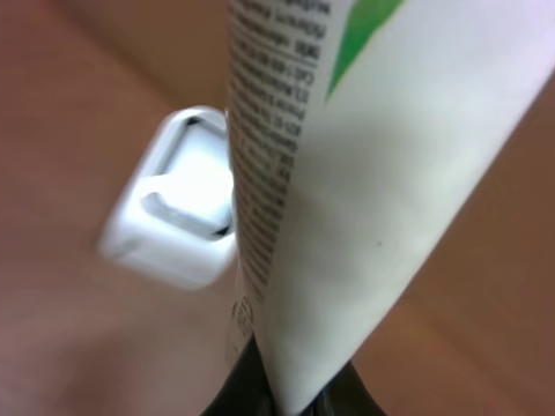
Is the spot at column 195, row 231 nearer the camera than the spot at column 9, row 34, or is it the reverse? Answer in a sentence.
The closer one is the spot at column 195, row 231.
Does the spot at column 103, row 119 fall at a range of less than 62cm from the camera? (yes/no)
yes
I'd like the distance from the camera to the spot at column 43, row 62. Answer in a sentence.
It's roughly 36cm from the lens.
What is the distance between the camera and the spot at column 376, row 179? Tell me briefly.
Somewhere near 6cm.
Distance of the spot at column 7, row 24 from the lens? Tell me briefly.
36cm or so.
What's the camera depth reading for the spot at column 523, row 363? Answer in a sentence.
I'd estimate 42cm.
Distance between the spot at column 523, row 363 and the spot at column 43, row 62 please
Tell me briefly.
Close to 60cm.
